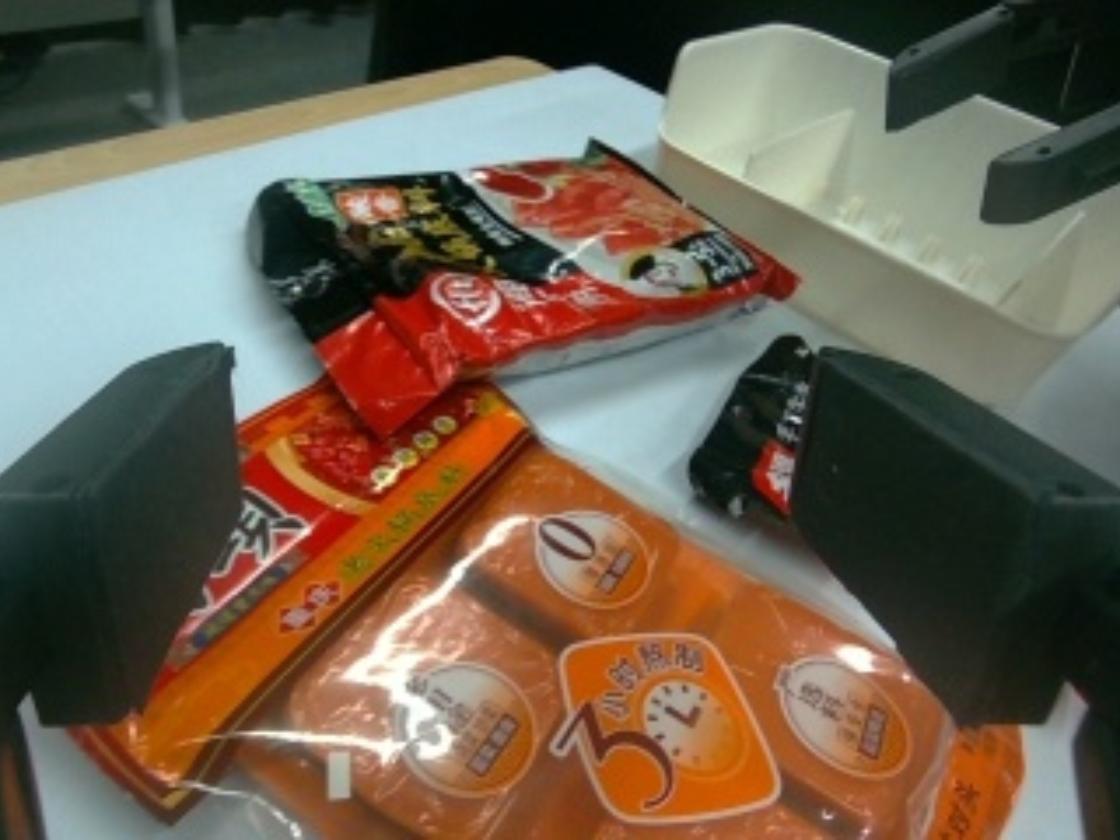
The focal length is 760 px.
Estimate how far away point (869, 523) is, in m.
0.089
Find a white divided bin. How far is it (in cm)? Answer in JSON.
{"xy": [960, 295], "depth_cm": 33.2}
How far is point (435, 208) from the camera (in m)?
0.368
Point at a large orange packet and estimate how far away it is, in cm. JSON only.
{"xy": [547, 677], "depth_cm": 20.0}
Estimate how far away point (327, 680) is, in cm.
19.2
